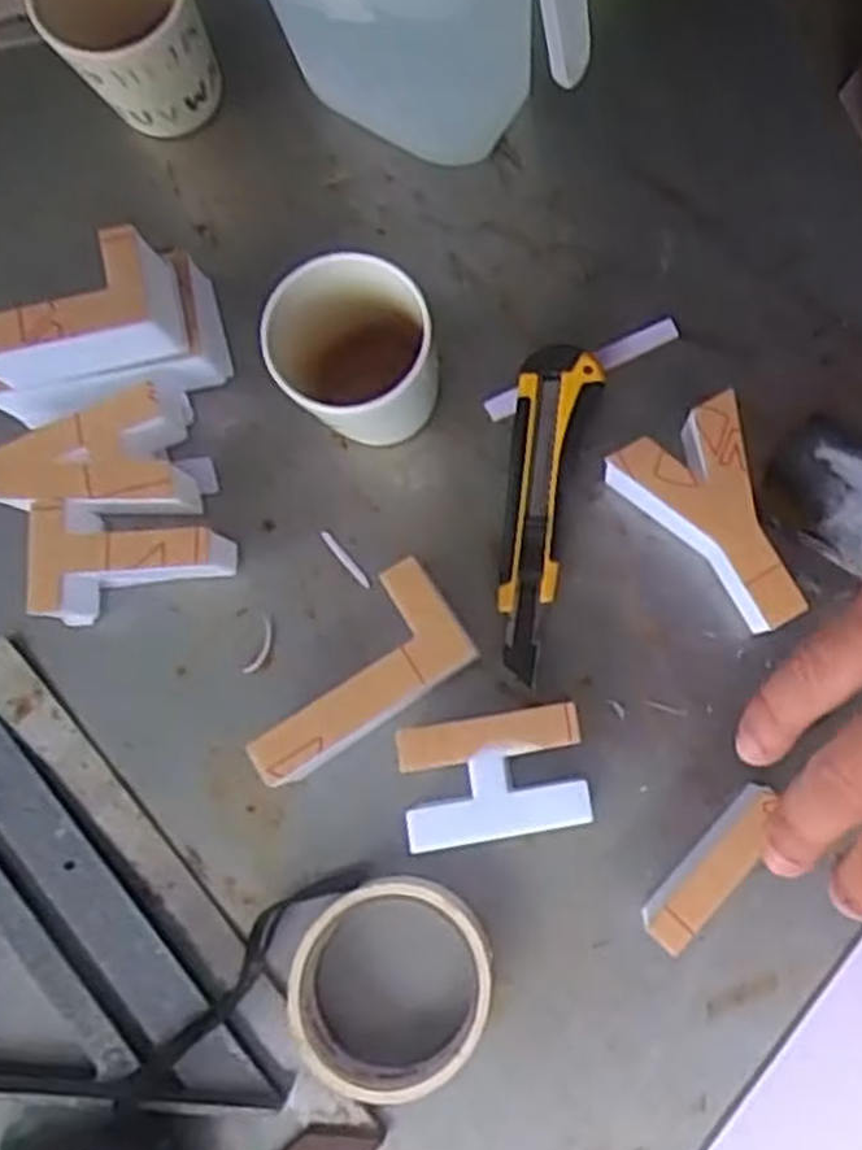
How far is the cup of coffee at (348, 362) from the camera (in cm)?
48.4
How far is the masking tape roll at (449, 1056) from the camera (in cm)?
46.0
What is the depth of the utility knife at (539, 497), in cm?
50.6
